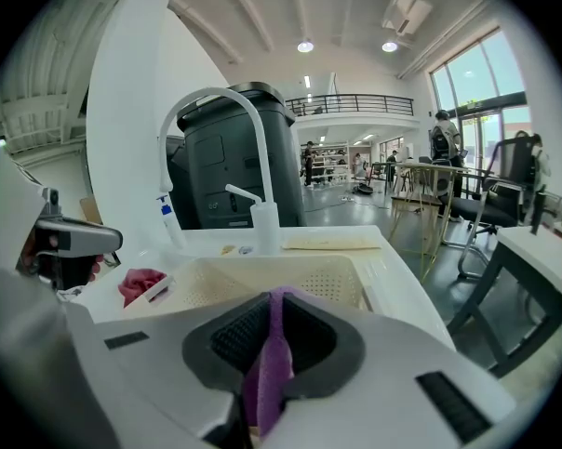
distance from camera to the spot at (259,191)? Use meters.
Roughly 0.588 meters

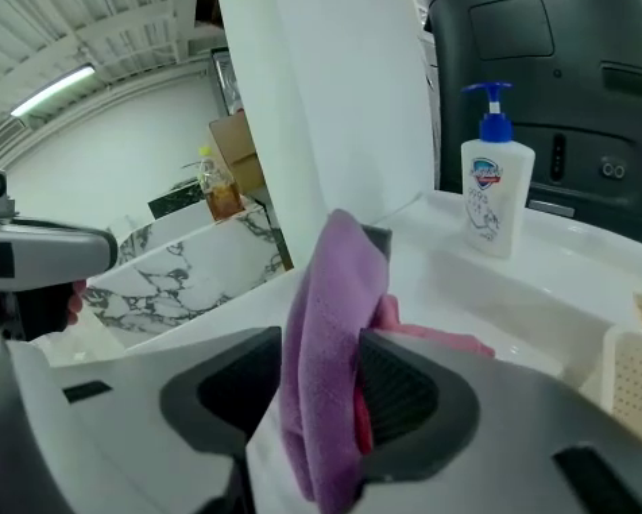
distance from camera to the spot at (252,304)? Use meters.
Roughly 0.191 meters

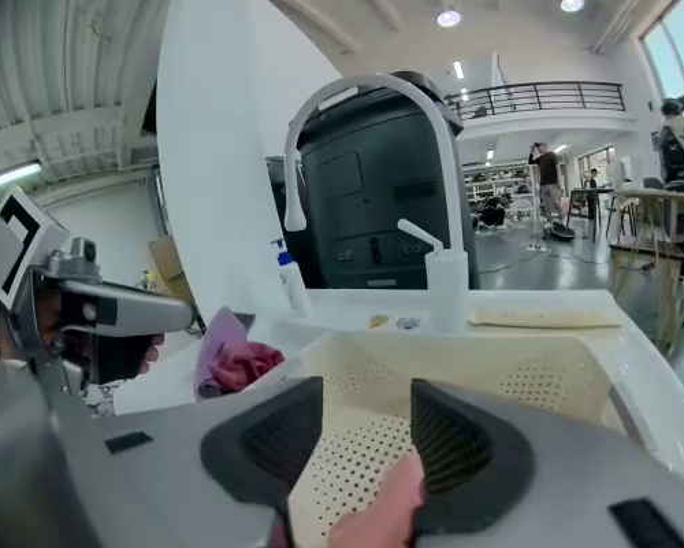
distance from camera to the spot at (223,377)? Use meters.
Roughly 0.266 meters

